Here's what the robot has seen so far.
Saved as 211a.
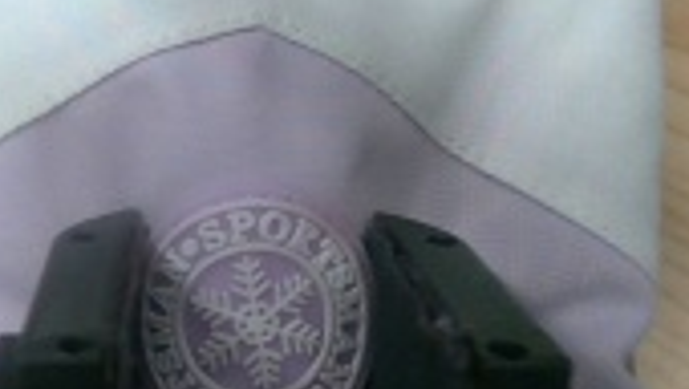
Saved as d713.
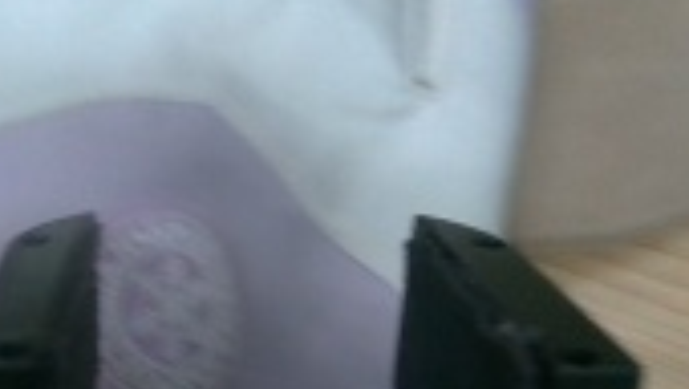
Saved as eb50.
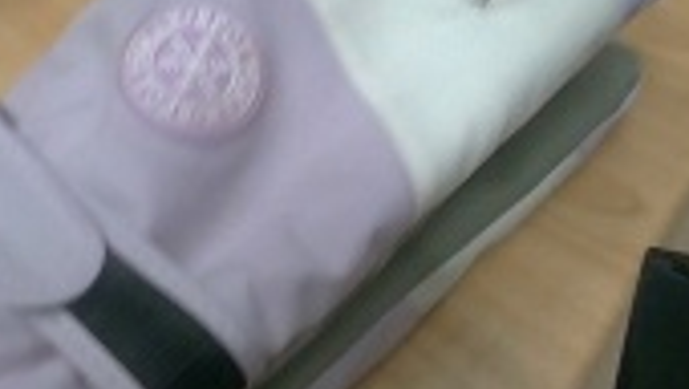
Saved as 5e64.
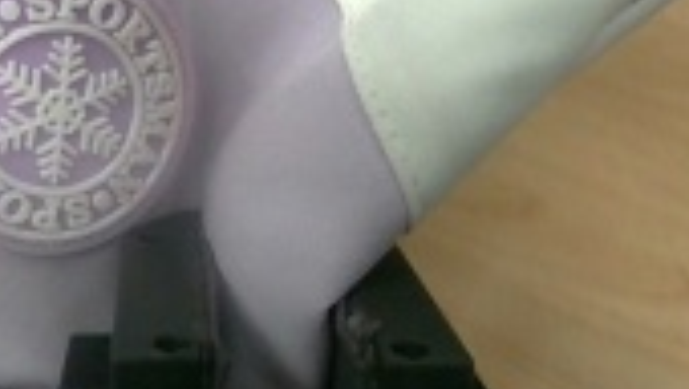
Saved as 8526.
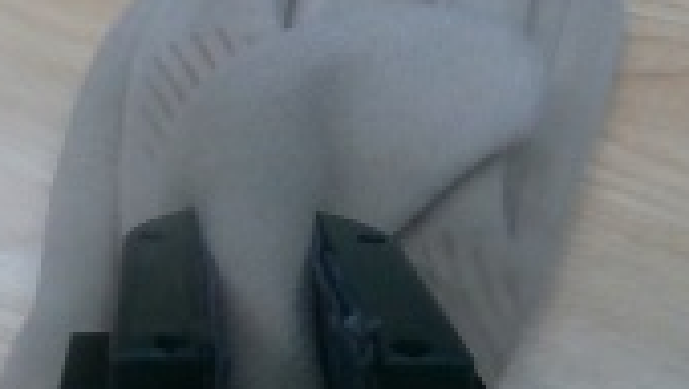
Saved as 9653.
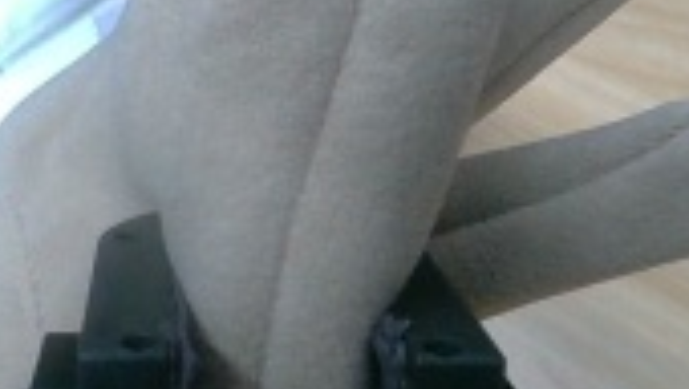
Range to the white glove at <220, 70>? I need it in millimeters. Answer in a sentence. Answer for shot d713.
The photo places the white glove at <220, 70> at a depth of 151 mm.
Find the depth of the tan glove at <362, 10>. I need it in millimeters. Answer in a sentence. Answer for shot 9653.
Relative to the camera, the tan glove at <362, 10> sits at a depth of 81 mm.
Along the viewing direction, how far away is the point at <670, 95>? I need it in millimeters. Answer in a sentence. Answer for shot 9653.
The point at <670, 95> lies at roughly 312 mm from the camera.
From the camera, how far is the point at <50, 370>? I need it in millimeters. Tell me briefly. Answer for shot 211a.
The depth at the point at <50, 370> is 68 mm.
